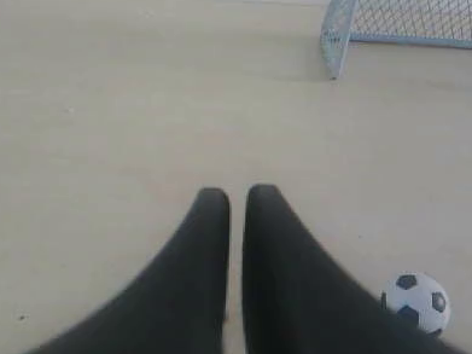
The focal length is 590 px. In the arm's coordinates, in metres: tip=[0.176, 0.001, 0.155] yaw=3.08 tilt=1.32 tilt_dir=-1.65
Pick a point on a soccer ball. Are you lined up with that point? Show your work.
Soccer ball: at (415, 303)
Where the gripper would land if lowered vertically: below the picture
Error right in the picture ~ 0.103 m
Error up in the picture ~ 0.113 m
Picture right, in the arm's axes = (cos(yaw), sin(yaw)) = (cos(3.08), sin(3.08)) = (-0.998, 0.062)
Picture up, in the arm's axes = (-sin(yaw), cos(yaw)) = (-0.062, -0.998)
Move = error right * picture right + error up * picture up = 0.103 * (-0.998, 0.062) + 0.113 * (-0.062, -0.998) = (-0.110, -0.106) m
Target = tip + move = (0.176, 0.001) + (-0.110, -0.106) = (0.066, -0.105) m
Distance to move = sqrt((-0.110)**2 + (-0.106)**2) = 0.153 m
Lined up (within 0.02 m)? 0.153 >= 0.02, so no
